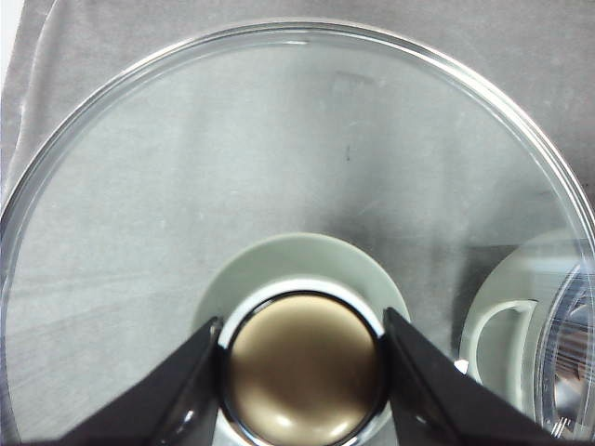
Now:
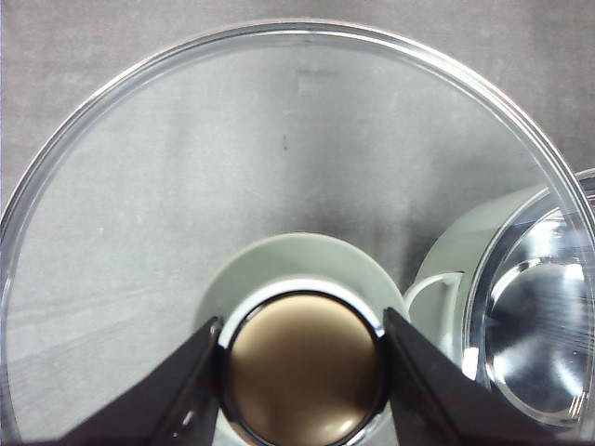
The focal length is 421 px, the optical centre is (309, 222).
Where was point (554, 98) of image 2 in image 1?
out of view
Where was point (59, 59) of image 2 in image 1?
[138, 55]
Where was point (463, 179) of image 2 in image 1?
[525, 205]
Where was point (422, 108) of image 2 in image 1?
[488, 130]
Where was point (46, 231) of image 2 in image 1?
[112, 220]
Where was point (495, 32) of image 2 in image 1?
[567, 61]
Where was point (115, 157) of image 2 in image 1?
[184, 154]
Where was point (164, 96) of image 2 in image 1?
[234, 99]
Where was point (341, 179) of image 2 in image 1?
[401, 195]
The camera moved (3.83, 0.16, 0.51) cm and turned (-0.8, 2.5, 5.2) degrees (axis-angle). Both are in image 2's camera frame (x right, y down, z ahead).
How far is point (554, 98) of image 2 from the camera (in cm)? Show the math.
Same point in image 1: out of view, so can't triangulate
Depth by eye ≈ 43.6 cm
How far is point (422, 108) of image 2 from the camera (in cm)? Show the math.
Same point in image 1: (488, 130)
Lens distortion: small
Without the rotation = (488, 130) rotated by (0.8, -2.5, -5.2) degrees = (458, 111)
Shift in x = 458 − 422 = 36 px
Pixels from centre = 458 − 309 = 149 px
Depth = (focal length × move right − pixels from centre × move ahead) / shift = (421 × 3.83 − 149 × 0.51) / 36 = (1612.43 − 75.99) / 36 = 1536.44 / 36 = 42.7 cm
